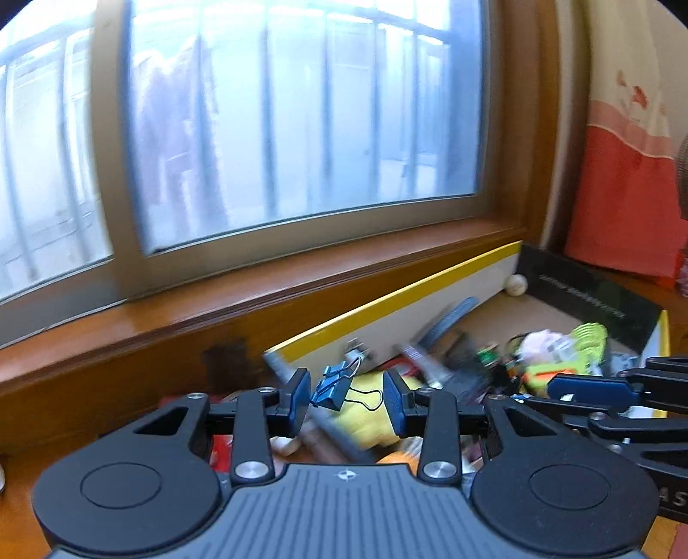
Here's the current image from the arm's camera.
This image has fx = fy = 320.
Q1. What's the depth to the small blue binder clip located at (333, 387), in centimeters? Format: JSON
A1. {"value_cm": 14.9}

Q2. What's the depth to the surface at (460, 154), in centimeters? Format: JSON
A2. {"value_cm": 65.8}

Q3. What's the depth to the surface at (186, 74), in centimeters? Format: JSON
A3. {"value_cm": 33.6}

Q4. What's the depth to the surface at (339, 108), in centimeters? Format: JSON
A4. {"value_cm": 53.4}

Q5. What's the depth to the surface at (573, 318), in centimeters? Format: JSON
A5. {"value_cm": 48.3}

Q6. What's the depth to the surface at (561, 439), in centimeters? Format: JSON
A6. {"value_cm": 6.3}

